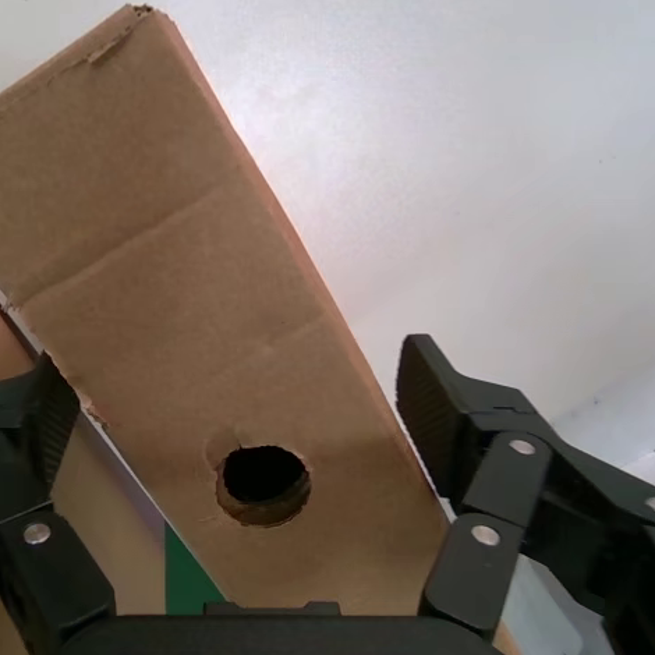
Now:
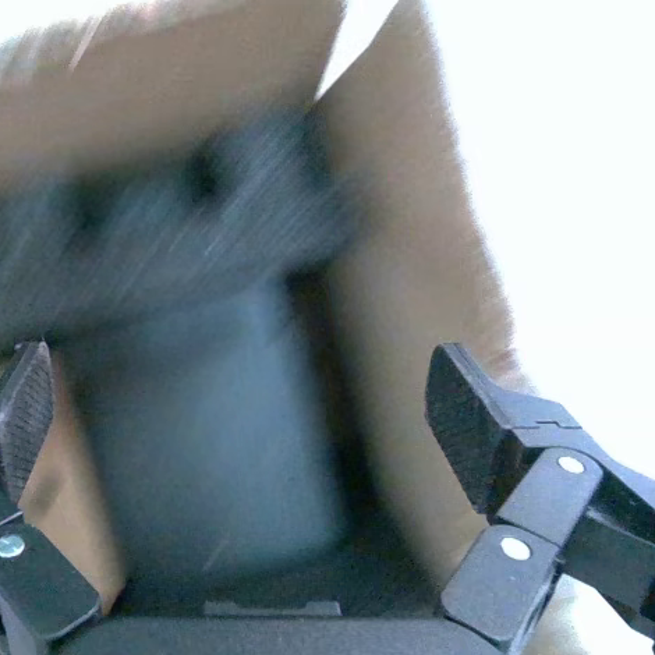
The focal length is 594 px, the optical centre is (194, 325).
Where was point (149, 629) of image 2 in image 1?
on the gripper
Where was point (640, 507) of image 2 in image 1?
on the gripper
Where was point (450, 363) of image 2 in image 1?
on the gripper
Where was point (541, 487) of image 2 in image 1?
on the gripper
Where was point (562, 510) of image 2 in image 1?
on the gripper
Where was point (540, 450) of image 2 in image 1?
on the gripper
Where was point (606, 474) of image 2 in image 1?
on the gripper
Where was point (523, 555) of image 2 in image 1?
on the gripper
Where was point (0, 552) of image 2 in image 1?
on the gripper
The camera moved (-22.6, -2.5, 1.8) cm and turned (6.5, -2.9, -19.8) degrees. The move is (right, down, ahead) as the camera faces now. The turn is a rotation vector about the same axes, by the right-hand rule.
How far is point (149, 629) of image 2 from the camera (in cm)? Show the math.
Match in image 1: it moves with the camera, so can't triangulate
Estimated depth ≈ 7.1 cm
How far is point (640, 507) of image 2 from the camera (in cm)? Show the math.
Match in image 1: it moves with the camera, so can't triangulate
Estimated depth ≈ 9.9 cm
